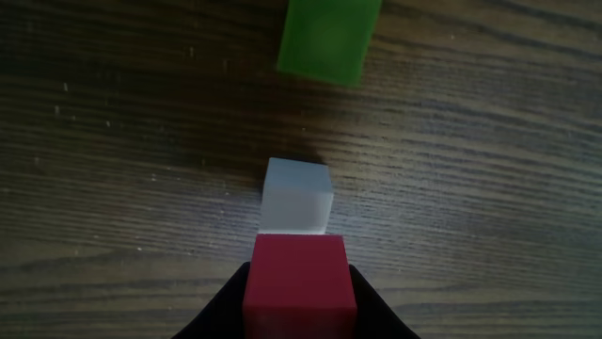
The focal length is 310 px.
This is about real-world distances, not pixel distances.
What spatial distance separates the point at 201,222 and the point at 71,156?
6.3 centimetres

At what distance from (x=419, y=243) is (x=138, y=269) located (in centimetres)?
14.3

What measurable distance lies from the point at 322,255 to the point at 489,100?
96 millimetres

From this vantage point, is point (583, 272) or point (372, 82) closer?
point (372, 82)

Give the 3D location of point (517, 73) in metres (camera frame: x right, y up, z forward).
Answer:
(0.088, 0.038, 0.119)

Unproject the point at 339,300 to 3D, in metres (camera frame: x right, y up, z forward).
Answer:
(0.011, -0.031, 0.073)

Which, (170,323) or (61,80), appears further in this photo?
(170,323)

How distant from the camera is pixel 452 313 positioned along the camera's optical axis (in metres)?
0.169

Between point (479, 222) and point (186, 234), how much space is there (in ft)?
0.464

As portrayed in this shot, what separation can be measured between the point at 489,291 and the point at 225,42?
0.180 metres

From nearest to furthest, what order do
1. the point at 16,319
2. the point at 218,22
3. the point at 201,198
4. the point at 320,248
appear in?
the point at 320,248, the point at 218,22, the point at 201,198, the point at 16,319

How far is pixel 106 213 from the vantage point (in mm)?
143

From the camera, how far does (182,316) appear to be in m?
0.170

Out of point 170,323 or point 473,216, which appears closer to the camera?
point 473,216

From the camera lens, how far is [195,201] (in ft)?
0.462

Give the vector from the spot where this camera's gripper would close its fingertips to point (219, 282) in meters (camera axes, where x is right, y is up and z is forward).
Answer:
(-0.040, -0.024, 0.064)

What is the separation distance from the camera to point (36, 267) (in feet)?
0.513

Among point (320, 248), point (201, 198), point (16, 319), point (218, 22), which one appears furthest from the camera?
point (16, 319)

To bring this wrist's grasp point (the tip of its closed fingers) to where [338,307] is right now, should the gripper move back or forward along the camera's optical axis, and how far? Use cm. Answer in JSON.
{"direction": "back", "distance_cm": 2.5}

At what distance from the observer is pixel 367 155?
0.434ft

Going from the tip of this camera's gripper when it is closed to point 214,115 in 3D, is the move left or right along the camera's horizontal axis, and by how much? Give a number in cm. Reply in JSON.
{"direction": "left", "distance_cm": 3.3}

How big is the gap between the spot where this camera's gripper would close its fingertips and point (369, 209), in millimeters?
60

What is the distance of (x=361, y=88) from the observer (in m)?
0.121

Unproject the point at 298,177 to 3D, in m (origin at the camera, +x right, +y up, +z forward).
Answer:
(0.002, -0.003, 0.119)

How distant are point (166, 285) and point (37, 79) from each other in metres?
0.111

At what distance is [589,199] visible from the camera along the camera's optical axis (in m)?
0.141

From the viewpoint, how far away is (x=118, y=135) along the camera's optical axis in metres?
0.128
